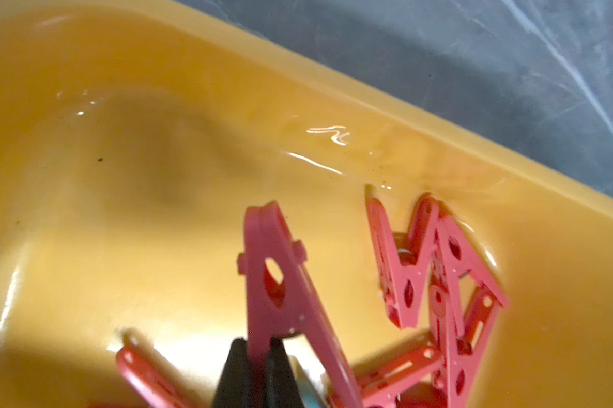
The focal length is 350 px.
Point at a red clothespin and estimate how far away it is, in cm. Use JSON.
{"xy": [286, 312], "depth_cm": 8.8}
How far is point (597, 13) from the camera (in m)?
0.19
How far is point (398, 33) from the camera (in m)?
0.17
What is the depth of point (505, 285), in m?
0.16
